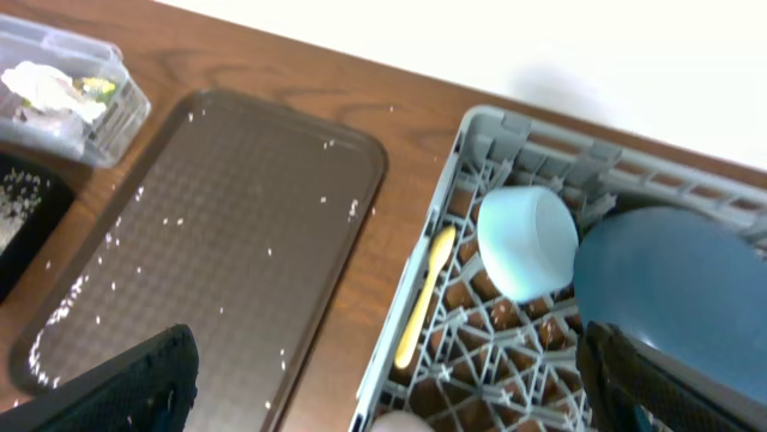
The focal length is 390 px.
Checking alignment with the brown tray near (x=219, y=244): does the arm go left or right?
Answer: left
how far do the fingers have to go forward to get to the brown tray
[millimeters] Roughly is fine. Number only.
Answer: 335
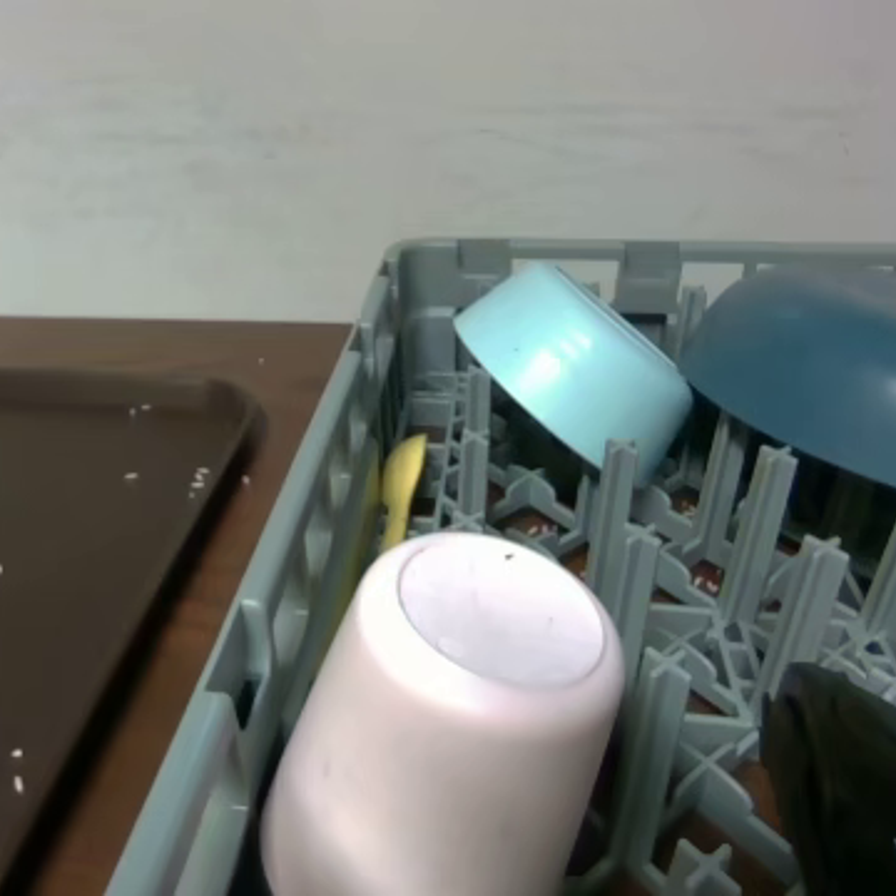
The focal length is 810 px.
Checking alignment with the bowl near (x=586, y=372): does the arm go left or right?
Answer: right
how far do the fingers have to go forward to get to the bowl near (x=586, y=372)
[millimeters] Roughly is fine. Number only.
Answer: 242
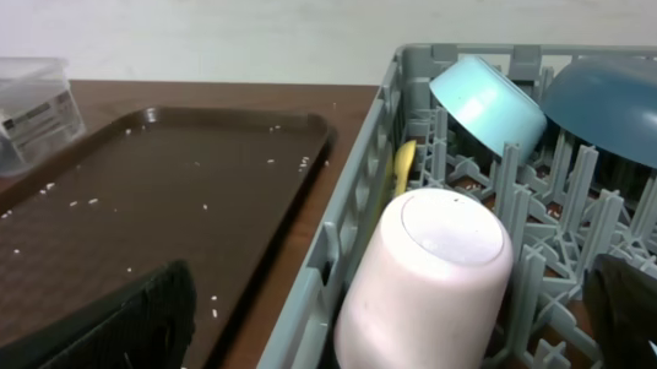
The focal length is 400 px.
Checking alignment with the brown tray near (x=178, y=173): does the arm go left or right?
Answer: left
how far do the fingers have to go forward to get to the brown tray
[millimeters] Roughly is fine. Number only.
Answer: 309
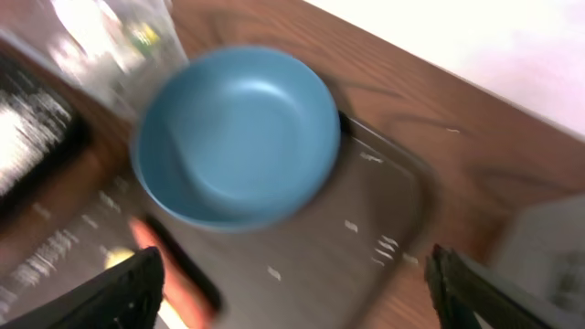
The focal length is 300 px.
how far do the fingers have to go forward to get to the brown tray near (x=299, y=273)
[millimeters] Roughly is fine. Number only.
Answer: 142
